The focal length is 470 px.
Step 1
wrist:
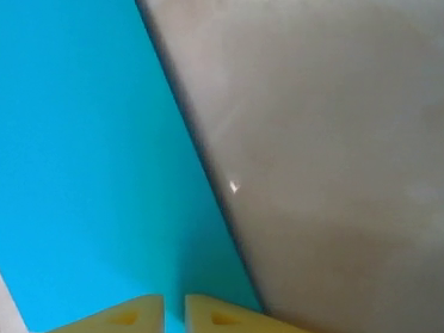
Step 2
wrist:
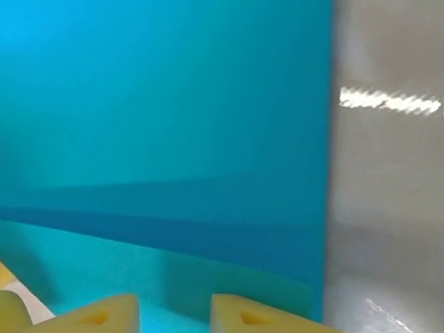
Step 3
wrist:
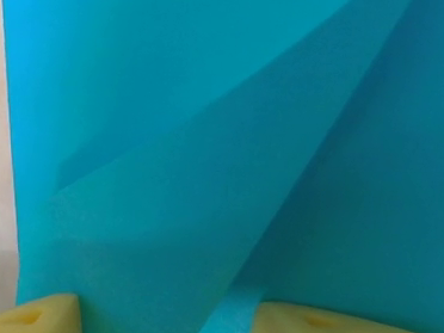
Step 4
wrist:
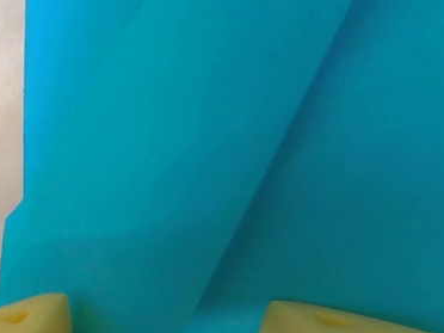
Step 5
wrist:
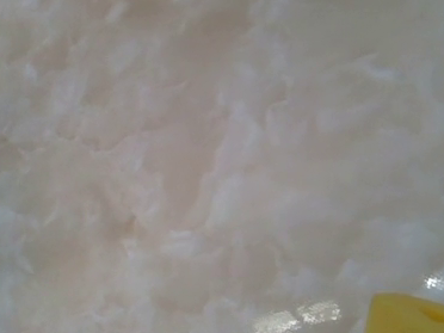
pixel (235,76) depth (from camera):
0.240 meters
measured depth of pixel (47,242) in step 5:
0.284 meters
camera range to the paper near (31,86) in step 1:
0.096 meters
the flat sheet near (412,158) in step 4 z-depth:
0.076 meters
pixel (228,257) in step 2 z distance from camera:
0.118 meters
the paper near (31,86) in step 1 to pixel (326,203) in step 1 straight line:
0.065 meters
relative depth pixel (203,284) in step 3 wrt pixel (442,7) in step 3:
0.022 meters
